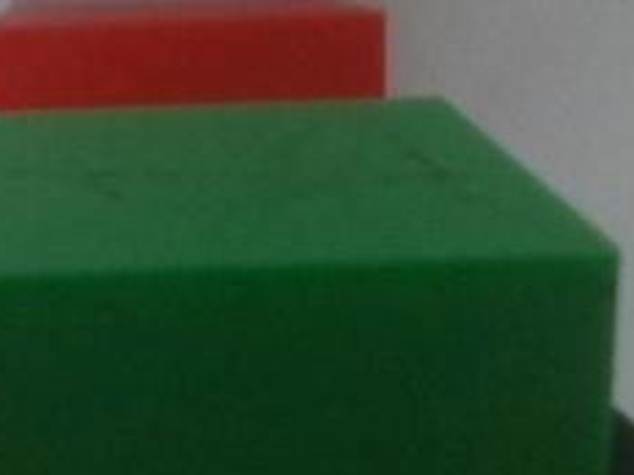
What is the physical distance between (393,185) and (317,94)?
0.056 metres

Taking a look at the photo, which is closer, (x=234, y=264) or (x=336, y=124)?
(x=234, y=264)

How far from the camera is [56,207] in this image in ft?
0.364

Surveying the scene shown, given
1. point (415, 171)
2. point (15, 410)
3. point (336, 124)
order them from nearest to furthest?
point (15, 410) < point (415, 171) < point (336, 124)

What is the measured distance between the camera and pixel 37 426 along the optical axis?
0.095m

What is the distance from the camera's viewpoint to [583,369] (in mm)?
103

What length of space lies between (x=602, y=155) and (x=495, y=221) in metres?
0.103

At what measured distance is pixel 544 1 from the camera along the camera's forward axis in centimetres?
20.0

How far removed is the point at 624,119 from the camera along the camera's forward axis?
207mm

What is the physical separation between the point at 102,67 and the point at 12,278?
3.04 inches

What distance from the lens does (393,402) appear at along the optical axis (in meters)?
0.101

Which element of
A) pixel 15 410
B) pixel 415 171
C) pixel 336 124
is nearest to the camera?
pixel 15 410

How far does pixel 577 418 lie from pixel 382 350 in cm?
1.6

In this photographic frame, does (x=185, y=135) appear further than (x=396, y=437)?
Yes

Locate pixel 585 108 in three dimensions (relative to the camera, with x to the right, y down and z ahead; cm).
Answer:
(4.3, -2.1, 20.5)

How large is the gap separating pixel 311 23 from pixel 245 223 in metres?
0.073

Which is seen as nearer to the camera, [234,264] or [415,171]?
[234,264]

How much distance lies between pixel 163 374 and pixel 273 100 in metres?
0.081

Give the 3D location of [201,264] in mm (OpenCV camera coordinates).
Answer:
(-9, 2, 97)

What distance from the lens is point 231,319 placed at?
97 millimetres

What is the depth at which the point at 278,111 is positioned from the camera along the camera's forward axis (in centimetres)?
15.0

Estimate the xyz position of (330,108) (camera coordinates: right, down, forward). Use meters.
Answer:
(0.002, -0.016, 0.154)

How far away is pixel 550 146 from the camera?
0.206 metres
